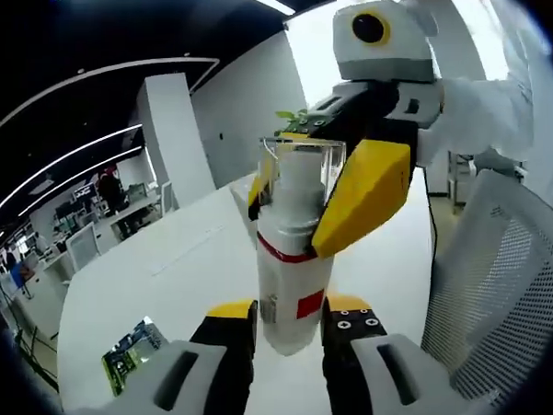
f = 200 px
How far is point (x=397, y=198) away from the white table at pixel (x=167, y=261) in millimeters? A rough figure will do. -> 576mm.
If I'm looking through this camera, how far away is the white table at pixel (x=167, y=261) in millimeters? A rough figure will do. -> 484mm.
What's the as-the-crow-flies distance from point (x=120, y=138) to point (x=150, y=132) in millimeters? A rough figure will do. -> 2526mm.
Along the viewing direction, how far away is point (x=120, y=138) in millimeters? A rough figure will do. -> 3647mm.
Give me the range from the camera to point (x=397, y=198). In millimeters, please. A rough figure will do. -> 62mm.
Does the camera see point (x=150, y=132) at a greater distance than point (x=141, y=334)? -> Yes.
